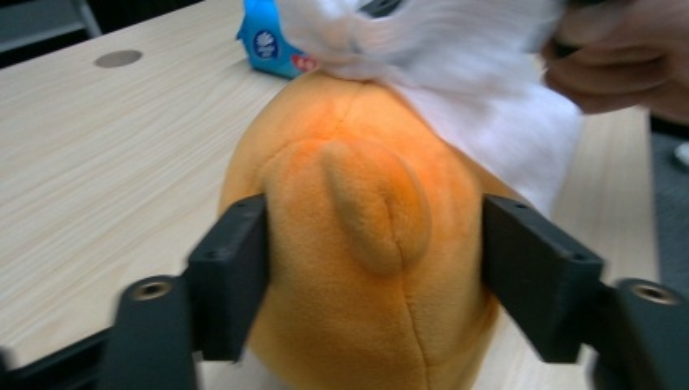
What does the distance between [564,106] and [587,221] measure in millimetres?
136

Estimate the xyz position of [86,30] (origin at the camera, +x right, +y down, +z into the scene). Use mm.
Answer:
(-1220, -784, 1657)

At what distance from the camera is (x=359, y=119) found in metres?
0.10

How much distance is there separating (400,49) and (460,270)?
6.7 centimetres

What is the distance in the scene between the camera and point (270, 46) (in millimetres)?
336

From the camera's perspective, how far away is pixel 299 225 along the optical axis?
0.08 metres

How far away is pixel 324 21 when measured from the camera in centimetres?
10.1

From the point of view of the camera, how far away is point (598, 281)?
0.218 ft

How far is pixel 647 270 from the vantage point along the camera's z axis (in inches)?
7.60

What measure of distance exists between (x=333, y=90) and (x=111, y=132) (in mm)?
274

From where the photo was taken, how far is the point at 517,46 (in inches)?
4.27

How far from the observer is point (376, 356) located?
3.21 inches

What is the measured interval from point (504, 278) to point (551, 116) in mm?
63

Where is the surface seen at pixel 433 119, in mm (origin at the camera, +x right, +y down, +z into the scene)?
(27, -23, 108)

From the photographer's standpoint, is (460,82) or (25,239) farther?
(25,239)

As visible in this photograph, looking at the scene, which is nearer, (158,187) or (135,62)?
(158,187)

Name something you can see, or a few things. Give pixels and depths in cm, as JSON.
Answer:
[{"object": "wipe", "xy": [454, 56], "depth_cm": 10.8}, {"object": "orange plush toy", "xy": [366, 244], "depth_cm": 7.6}]

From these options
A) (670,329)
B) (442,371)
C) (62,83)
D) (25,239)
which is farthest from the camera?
(62,83)
